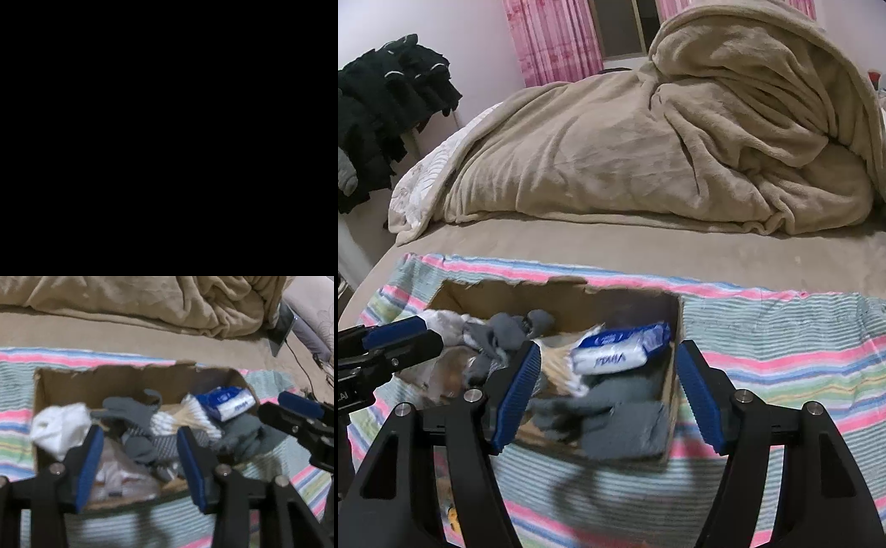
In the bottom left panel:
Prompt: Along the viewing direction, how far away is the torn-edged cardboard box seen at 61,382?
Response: 17.6 centimeters

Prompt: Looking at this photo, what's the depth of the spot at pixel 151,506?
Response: 19.6 centimeters

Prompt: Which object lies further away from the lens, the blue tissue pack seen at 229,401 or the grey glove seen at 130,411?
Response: the blue tissue pack

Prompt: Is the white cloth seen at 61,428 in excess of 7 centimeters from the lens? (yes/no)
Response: yes

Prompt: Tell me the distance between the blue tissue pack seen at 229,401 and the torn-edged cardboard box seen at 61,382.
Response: 18.4 centimeters

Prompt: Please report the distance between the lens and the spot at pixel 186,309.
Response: 40.9 centimeters

